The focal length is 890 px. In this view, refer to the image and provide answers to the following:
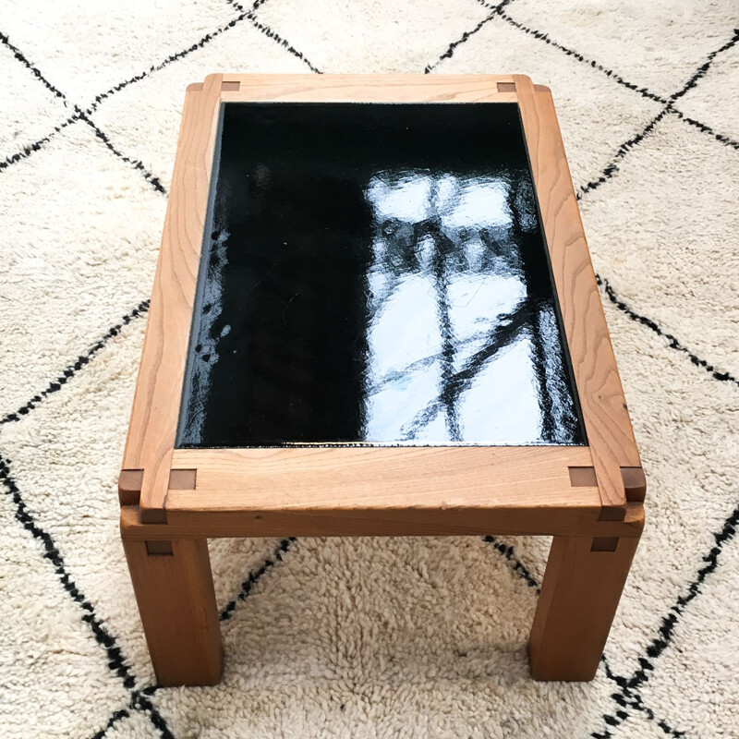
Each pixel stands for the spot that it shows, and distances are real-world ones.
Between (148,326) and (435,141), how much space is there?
48 cm

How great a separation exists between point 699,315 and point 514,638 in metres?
0.67

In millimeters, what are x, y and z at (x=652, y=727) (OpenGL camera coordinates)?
(325, -411, -1021)

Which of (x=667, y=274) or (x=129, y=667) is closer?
(x=129, y=667)

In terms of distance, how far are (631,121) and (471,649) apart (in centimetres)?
116

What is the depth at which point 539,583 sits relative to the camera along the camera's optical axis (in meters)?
1.15

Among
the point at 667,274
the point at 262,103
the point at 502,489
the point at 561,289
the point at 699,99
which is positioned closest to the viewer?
the point at 502,489

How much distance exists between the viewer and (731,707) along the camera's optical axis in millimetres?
1035

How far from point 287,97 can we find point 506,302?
47 centimetres

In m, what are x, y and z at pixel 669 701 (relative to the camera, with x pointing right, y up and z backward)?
(0.35, -0.39, -1.04)

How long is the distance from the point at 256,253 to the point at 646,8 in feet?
4.75

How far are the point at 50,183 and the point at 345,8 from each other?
826 millimetres

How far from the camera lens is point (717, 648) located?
3.56 feet

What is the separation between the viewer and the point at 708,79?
188 centimetres

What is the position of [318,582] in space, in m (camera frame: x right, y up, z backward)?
(-0.07, -0.27, -1.14)

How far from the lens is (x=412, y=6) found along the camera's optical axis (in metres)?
2.06

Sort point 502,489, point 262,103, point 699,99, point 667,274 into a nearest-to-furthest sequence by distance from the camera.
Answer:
point 502,489 < point 262,103 < point 667,274 < point 699,99

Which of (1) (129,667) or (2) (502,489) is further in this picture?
(1) (129,667)

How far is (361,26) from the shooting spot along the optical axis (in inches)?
78.5

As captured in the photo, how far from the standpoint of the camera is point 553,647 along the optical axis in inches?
39.7

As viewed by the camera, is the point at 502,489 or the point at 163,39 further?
the point at 163,39

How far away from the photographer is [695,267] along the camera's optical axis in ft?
5.02

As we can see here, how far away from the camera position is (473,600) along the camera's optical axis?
113cm
